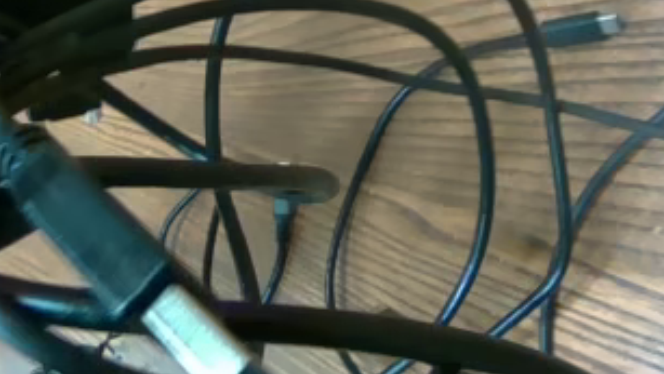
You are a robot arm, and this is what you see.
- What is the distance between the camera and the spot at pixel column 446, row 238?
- Roughly 318 millimeters
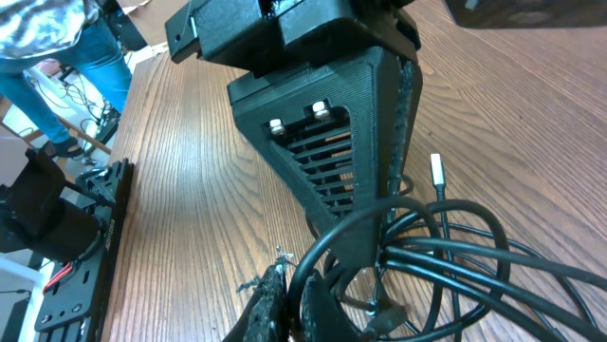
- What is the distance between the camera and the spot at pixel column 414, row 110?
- Roughly 128 millimeters
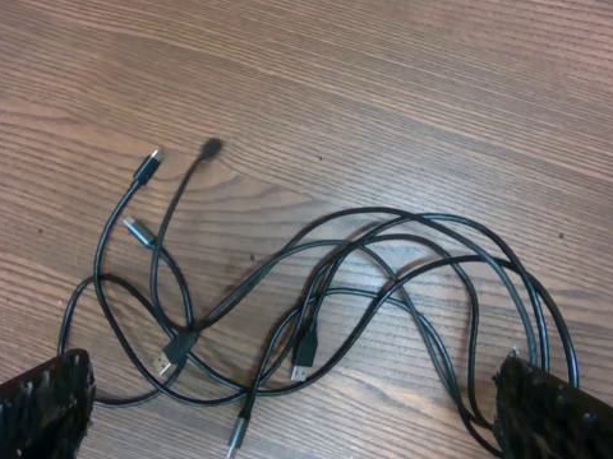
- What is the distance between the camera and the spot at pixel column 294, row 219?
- Roughly 338 millimeters
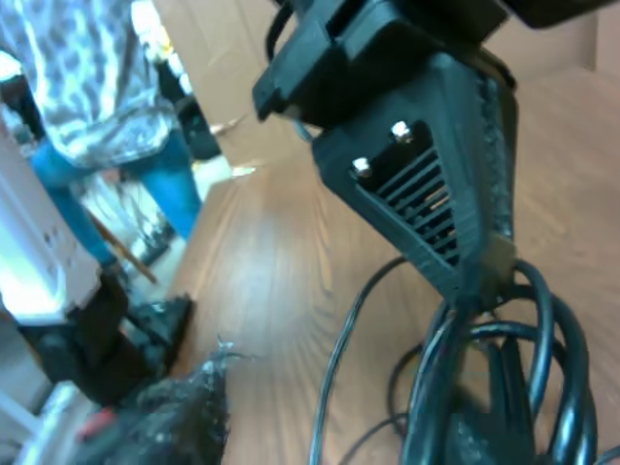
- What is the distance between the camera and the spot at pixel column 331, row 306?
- Roughly 502 millimeters
